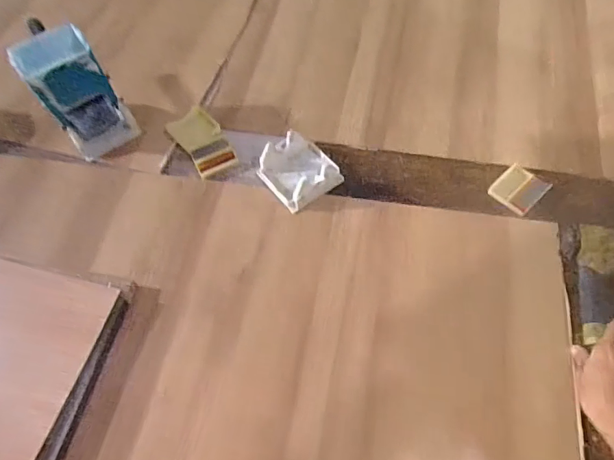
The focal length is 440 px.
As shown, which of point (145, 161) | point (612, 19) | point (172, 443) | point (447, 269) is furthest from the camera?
point (612, 19)

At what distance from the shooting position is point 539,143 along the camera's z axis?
0.719m

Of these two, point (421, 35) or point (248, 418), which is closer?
point (248, 418)

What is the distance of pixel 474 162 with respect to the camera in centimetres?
71.0

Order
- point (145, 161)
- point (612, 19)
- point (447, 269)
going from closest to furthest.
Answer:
point (447, 269) → point (145, 161) → point (612, 19)

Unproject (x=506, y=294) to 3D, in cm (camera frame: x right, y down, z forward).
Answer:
(27.7, 9.0, 60.4)

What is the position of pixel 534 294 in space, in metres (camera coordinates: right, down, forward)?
(0.314, 0.089, 0.603)

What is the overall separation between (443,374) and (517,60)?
59.3cm

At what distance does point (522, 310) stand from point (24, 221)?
0.686m

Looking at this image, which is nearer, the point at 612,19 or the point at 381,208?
the point at 381,208

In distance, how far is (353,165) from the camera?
734mm

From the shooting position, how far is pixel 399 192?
2.322ft

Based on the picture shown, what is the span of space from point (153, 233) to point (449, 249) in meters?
0.447

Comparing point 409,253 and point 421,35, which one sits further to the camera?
point 421,35

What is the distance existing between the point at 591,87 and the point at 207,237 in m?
0.709

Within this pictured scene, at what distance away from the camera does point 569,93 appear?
30.11 inches

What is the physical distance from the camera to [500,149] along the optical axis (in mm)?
720

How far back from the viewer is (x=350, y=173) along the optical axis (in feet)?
2.386

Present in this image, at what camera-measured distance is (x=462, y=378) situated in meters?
0.558

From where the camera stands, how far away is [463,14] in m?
0.864

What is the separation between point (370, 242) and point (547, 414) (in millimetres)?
312

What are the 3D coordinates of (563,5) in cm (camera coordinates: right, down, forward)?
(49.7, -43.5, 84.6)

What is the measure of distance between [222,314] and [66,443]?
0.234 m
